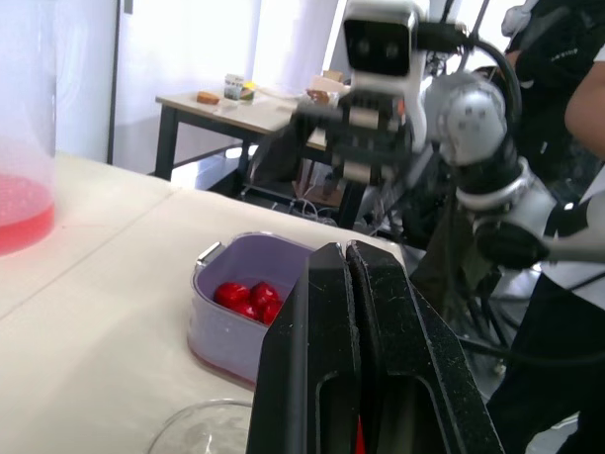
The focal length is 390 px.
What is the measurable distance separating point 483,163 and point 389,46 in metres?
0.15

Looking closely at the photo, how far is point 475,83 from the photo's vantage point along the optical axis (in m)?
0.29

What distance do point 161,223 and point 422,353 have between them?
1.768 ft

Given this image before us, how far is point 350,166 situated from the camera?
0.25 metres

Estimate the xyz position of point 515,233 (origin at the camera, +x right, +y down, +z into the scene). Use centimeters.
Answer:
(18.6, 0.6, 33.5)

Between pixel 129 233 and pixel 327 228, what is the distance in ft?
1.03

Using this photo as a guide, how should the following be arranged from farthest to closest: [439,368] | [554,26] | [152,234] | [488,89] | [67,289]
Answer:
[554,26], [152,234], [67,289], [488,89], [439,368]

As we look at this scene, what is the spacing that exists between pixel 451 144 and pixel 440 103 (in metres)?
0.04

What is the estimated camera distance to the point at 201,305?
30.3cm

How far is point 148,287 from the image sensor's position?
41.2 cm

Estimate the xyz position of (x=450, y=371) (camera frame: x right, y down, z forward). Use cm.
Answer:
(2.3, 2.2, 5.9)

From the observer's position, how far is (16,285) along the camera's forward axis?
37.7 centimetres

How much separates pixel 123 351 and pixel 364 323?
0.32m

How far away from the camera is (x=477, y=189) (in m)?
0.34

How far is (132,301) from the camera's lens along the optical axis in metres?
0.39

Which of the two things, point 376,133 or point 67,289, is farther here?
point 67,289

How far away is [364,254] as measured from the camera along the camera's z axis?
0.267 feet

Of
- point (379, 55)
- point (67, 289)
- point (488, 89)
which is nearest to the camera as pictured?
point (379, 55)

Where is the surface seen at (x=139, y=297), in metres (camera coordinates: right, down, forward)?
(-0.165, 0.071, 0.397)

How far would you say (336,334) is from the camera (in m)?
0.06

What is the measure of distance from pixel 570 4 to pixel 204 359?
1.09 meters

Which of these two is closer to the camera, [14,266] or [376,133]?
[376,133]

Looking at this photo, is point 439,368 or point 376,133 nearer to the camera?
point 439,368
